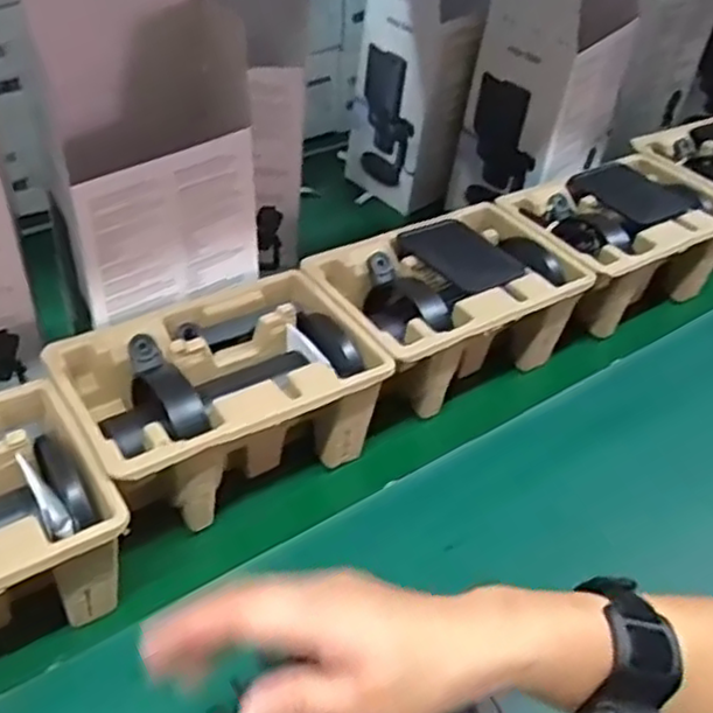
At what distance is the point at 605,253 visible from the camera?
73.7 cm

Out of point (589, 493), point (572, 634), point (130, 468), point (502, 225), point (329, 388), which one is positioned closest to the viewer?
point (572, 634)

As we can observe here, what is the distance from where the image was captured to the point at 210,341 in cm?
61.7

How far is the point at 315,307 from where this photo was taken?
0.643 meters

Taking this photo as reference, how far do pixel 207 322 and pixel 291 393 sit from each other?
0.115 metres

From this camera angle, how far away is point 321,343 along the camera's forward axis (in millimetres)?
609

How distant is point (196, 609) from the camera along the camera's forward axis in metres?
0.334

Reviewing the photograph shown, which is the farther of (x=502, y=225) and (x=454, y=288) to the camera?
(x=502, y=225)

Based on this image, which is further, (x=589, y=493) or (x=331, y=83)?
(x=331, y=83)

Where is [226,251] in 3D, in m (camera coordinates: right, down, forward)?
(-0.106, -0.086, 0.625)

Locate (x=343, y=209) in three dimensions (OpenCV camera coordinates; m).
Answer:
(-0.016, -0.177, 0.933)

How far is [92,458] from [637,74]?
2.526ft

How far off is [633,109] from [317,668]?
0.855 meters

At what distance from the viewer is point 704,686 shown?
38.9 cm

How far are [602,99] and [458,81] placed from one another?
0.159 metres

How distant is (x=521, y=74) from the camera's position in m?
0.825

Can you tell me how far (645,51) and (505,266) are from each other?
0.391 metres

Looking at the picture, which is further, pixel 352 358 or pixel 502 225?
pixel 502 225

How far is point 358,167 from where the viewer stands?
0.995 m

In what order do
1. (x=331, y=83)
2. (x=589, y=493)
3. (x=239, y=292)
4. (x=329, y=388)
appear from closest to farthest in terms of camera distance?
(x=329, y=388) → (x=239, y=292) → (x=589, y=493) → (x=331, y=83)

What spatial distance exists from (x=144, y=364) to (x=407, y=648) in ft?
1.078

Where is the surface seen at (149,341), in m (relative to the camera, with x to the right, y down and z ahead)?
(-0.159, -0.012, 0.583)

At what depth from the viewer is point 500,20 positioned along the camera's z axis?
816mm
